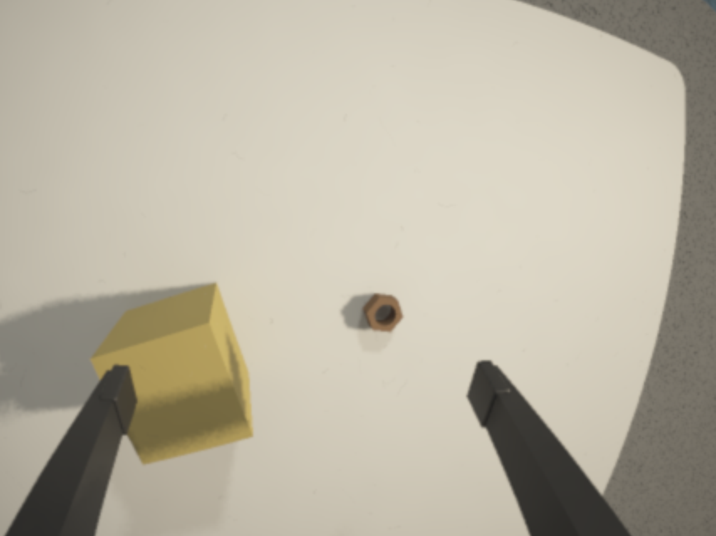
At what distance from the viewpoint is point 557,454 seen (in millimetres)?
105

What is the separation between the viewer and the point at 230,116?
0.18m

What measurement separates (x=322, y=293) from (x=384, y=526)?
16.0 cm

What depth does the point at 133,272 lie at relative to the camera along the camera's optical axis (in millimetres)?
188

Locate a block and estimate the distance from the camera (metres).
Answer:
[181,374], 0.147 metres

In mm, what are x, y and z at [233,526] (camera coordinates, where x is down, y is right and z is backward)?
(151, -68, -230)

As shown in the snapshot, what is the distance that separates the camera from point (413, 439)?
0.24 meters

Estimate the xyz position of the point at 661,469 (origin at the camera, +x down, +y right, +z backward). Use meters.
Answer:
(0.180, 0.287, -0.334)

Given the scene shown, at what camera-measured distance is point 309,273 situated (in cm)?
20.9

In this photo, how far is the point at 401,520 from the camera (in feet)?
0.85

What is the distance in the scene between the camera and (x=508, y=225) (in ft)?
0.76

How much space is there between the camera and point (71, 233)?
177 mm

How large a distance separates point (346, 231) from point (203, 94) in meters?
0.09

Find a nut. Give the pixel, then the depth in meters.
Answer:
(389, 319), 0.219 meters
